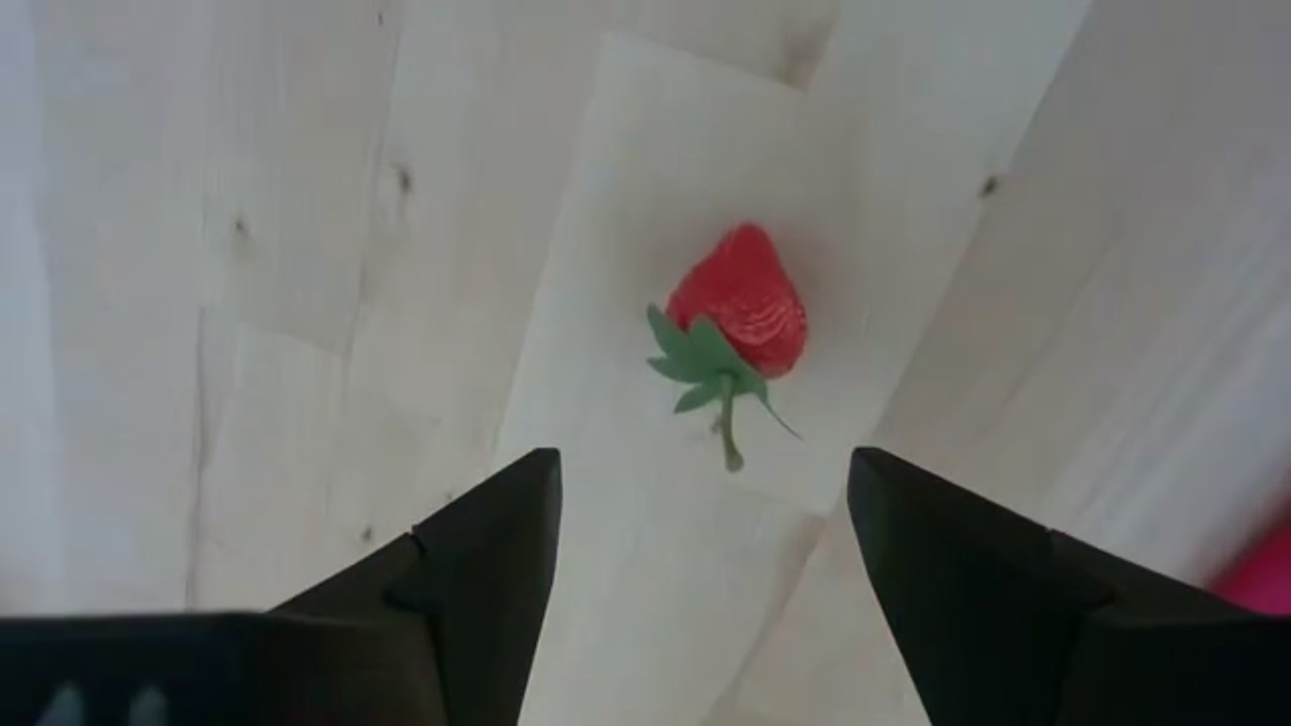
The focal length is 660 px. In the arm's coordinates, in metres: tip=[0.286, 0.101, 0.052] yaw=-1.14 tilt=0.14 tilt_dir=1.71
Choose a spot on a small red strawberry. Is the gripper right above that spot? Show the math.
Small red strawberry: at (733, 325)
Going straight down, the gripper lands at: (720, 401)
Offset right in the picture: about 0.002 m
Offset up in the picture: about 0.020 m
Picture right, in the arm's axes = (cos(yaw), sin(yaw)) = (cos(-1.14), sin(-1.14)) = (0.418, -0.909)
Picture up, in the arm's axes = (-sin(yaw), cos(yaw)) = (0.909, 0.418)
Move = offset right * picture right + offset up * picture up = 0.002 * (0.418, -0.909) + 0.020 * (0.909, 0.418) = (0.019, 0.007) m
New position = tip + move = (0.286, 0.101) + (0.019, 0.007) = (0.305, 0.108) m
Distance to move = sqrt(0.019^2 + 0.007^2) = 0.02025 m
Lined up (within 0.02 m)? 0.02025 >= 0.02, so no
